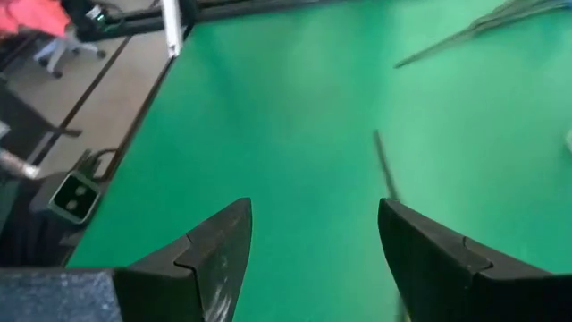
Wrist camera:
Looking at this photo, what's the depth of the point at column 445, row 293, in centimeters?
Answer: 6.6 centimeters
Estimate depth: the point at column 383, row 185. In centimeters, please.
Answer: 28.0 centimeters
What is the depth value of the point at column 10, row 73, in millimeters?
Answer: 2612 millimeters
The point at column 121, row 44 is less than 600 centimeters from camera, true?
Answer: yes
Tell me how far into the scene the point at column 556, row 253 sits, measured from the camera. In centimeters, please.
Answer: 21.6 centimeters
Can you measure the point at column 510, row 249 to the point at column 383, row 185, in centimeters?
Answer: 11.0 centimeters
